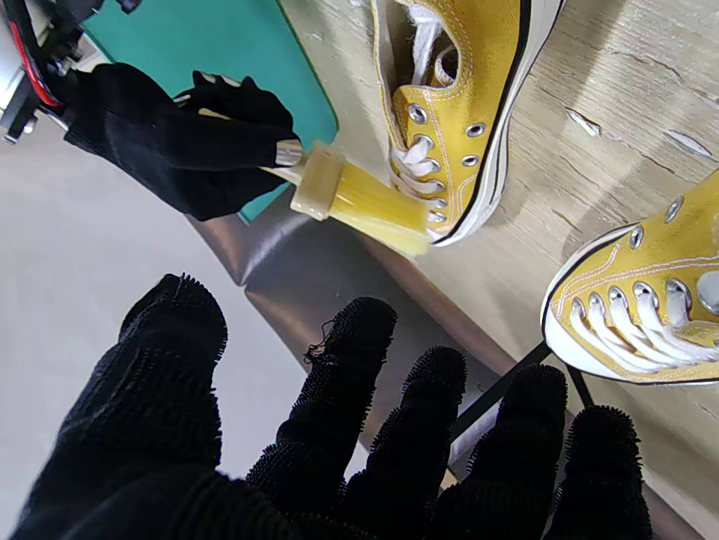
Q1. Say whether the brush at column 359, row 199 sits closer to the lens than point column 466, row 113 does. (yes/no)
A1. no

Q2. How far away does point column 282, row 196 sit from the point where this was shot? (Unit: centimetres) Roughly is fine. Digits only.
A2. 71

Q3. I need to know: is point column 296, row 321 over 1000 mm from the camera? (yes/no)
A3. no

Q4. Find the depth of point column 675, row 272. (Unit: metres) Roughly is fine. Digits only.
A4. 0.13

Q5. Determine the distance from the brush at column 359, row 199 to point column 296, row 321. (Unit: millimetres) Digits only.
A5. 430

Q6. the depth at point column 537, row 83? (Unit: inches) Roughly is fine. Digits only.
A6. 8

